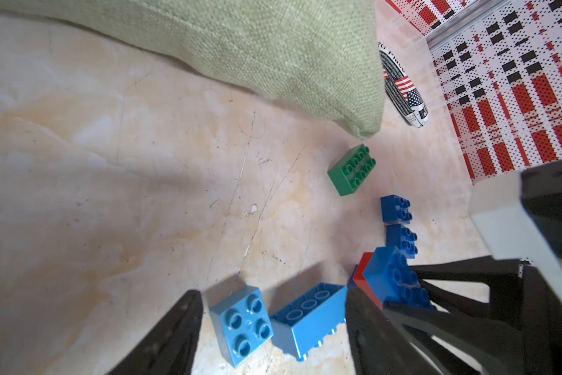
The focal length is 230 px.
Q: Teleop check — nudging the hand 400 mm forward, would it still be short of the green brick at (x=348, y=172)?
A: no
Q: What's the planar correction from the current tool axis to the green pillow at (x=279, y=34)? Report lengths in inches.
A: right: 0.1 in, up: 3.7 in
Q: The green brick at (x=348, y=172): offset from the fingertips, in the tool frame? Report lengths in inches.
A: right: 3.2 in, down: 0.8 in, forward: 6.1 in
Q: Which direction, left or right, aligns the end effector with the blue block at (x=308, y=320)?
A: right
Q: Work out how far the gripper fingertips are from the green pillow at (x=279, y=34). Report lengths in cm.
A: approx. 11.7 cm
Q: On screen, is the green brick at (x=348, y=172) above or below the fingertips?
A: above
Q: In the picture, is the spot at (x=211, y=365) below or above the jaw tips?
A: below
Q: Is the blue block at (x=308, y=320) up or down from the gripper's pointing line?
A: down
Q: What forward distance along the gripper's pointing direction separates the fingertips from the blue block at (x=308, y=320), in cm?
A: approx. 3.6 cm
